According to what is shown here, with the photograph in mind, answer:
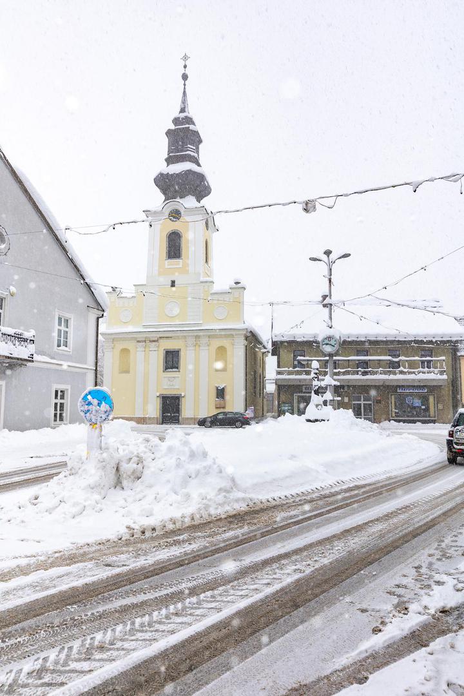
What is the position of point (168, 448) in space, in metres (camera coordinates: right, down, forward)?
(-1.17, 1.85, 8.70)

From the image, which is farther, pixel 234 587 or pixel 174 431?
pixel 174 431

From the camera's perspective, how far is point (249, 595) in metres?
4.14

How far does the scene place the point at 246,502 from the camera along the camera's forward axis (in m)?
8.10

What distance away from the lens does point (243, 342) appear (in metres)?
37.8

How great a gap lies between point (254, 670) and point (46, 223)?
2241 centimetres

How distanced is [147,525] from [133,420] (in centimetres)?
3211

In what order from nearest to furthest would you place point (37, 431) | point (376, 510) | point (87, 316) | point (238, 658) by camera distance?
point (238, 658) < point (376, 510) < point (37, 431) < point (87, 316)

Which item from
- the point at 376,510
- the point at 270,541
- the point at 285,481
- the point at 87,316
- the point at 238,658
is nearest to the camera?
the point at 238,658

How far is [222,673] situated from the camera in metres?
2.95

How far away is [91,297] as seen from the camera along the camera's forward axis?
82.4 feet

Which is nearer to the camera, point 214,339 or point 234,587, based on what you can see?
point 234,587

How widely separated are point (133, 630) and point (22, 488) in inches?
262

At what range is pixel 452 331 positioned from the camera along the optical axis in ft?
130

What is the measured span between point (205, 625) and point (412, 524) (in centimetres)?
417

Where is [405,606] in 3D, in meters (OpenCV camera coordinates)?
(1.44, 2.15, 3.94)

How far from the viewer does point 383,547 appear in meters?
5.60

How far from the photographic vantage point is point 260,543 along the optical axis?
5797 mm

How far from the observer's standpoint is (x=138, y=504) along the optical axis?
7.11 m

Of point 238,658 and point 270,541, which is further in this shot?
point 270,541

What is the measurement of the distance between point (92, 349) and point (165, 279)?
16.1 metres

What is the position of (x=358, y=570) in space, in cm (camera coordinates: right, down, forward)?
(129, 227, 484)

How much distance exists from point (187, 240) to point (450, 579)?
3775 centimetres
